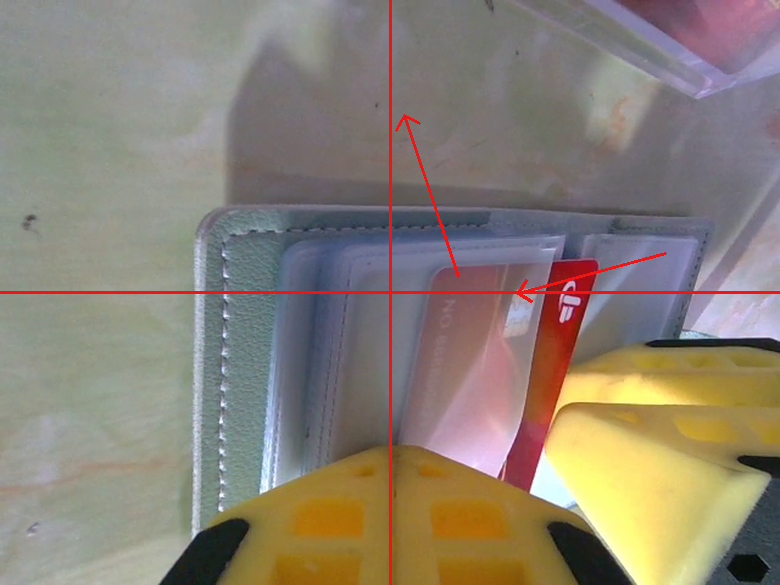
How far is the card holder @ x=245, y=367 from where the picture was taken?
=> About 7.6cm.
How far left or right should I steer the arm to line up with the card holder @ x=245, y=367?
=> Left: 2.4cm.
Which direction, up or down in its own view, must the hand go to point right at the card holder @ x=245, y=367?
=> Up.
